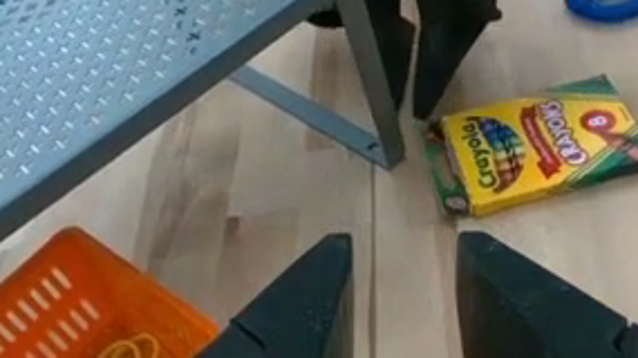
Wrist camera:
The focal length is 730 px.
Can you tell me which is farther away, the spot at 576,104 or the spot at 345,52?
spot at 345,52
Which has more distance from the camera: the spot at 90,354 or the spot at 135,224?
spot at 135,224
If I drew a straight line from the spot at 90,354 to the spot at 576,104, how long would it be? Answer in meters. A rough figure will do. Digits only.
0.28
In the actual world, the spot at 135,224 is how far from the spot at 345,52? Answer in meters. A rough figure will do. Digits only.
0.18
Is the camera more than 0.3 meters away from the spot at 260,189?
yep
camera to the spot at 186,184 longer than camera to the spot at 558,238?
yep
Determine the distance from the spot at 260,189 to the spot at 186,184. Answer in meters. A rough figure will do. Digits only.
0.05
